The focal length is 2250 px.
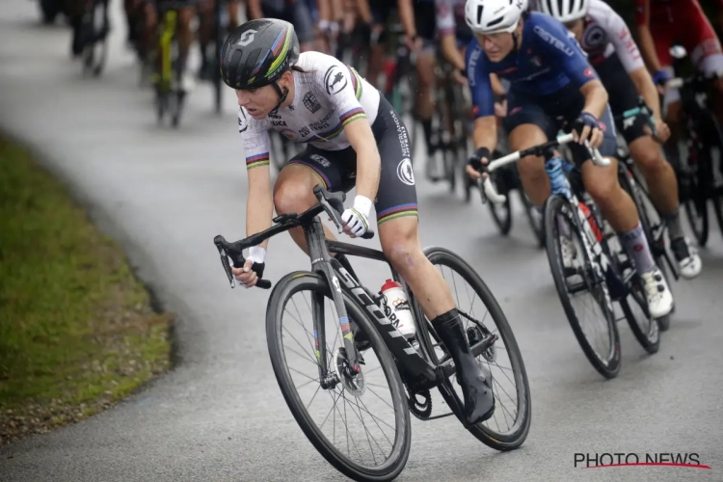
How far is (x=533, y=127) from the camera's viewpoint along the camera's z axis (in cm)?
1307

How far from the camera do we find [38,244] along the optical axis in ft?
61.5

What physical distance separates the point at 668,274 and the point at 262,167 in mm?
7880

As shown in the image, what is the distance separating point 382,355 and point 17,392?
4048 mm

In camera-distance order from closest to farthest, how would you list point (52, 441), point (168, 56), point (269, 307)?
point (269, 307), point (52, 441), point (168, 56)

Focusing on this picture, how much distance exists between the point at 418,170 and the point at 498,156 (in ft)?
20.4

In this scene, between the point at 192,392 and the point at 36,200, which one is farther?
the point at 36,200

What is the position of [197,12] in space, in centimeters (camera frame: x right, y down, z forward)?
(-230, -321, 3150)

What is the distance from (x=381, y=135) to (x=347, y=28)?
18.0 meters

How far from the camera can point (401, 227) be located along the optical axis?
32.1 ft

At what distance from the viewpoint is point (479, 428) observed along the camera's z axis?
32.7 feet

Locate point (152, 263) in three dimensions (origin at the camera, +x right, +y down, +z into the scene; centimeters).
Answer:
(-171, 19, 1837)

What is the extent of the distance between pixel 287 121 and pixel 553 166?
9.17 ft

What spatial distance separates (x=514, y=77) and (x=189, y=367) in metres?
2.62

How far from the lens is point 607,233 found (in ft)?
44.5

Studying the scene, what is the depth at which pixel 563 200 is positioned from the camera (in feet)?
40.1

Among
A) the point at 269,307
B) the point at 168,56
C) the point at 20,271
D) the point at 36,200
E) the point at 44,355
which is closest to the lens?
the point at 269,307

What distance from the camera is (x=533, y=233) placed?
1978cm

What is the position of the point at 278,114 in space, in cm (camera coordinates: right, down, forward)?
(-36, -55, 981)

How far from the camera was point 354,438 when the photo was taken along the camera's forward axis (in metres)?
9.43

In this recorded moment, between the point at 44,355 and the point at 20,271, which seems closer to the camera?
the point at 44,355

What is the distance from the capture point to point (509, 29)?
12.7 meters

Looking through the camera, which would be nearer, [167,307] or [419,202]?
[167,307]
